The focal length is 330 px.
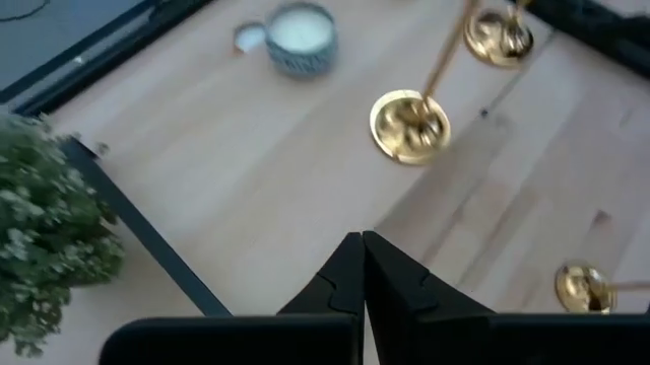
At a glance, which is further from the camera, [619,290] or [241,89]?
[619,290]

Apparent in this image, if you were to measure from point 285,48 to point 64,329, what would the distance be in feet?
1.210

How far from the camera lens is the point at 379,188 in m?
0.259

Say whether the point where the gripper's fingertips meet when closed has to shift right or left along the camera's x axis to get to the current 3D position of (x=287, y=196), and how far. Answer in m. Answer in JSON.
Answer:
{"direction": "left", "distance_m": 0.041}

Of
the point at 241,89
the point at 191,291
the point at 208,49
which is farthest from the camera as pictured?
the point at 208,49

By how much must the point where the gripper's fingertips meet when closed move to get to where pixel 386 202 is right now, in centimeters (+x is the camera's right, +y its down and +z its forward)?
(3.5, -0.6, 14.5)

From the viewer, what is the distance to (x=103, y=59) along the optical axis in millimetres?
453

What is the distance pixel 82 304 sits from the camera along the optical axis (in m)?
0.354

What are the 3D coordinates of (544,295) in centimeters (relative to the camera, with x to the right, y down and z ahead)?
(25.2, 12.7, 37.7)

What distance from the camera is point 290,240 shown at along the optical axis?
24.2cm

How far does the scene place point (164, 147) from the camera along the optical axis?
0.266 meters

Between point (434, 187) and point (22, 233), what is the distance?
39.5 cm

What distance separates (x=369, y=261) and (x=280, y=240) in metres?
0.164

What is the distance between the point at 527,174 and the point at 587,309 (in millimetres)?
171

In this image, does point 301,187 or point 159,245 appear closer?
point 159,245

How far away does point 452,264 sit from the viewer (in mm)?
387

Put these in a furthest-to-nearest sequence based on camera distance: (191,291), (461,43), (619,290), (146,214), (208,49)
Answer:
(208,49), (619,290), (461,43), (146,214), (191,291)

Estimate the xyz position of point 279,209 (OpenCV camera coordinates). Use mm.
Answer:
(-36, 18, 251)

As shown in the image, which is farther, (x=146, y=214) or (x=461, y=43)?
(x=461, y=43)

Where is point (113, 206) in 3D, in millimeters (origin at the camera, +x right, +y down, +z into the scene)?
(-139, 13, 211)

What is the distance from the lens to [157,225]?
242mm

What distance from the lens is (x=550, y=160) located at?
0.442 meters

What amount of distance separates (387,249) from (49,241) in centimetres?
25.0

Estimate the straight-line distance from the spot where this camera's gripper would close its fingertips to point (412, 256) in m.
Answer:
0.301

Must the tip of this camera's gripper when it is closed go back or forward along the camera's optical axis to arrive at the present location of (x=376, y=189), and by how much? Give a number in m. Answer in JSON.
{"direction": "forward", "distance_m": 0.150}

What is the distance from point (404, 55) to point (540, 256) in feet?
0.955

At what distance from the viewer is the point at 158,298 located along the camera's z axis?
0.360 meters
